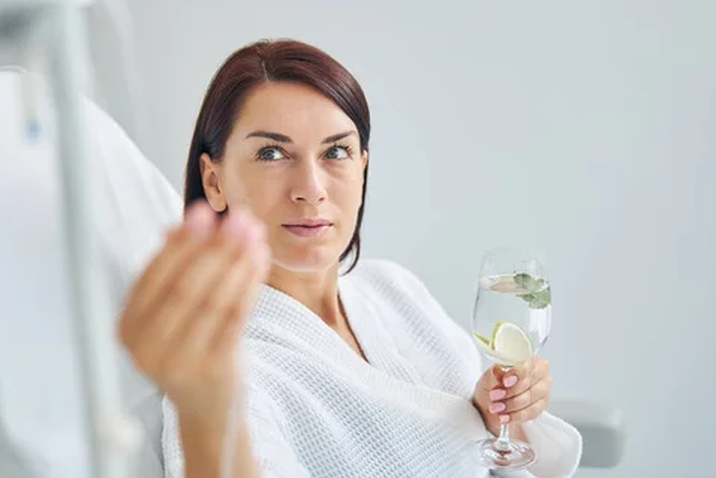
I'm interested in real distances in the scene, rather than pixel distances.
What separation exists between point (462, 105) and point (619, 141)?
35 centimetres

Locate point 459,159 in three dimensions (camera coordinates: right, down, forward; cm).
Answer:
(22, -17, 207)

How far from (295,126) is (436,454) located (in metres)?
0.50

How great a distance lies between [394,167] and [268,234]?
798mm

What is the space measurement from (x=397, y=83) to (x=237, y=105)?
0.75 m

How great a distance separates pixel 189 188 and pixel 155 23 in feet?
1.88

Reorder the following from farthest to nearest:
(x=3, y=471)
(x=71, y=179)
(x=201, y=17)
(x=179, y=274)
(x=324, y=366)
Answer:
1. (x=201, y=17)
2. (x=324, y=366)
3. (x=3, y=471)
4. (x=179, y=274)
5. (x=71, y=179)

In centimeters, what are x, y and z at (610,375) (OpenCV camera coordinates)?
(58, 31, 219)

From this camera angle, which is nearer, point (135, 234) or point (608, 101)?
point (135, 234)

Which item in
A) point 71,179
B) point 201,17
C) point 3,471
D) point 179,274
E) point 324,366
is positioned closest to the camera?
point 71,179

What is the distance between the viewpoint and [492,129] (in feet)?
6.75

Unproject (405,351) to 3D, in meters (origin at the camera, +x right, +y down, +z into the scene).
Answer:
(0.08, 0.18, 1.53)

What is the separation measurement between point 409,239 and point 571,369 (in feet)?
1.58

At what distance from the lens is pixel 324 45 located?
6.46 feet

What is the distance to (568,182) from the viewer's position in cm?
207

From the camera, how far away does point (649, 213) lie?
6.83 feet

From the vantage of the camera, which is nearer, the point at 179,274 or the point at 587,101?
the point at 179,274

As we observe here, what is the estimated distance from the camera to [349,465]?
4.09 ft

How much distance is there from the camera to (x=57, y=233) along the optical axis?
3.93ft

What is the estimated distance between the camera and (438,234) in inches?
83.1

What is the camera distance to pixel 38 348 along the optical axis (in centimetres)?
116

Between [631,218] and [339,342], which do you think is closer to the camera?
[339,342]

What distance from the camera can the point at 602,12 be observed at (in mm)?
1997
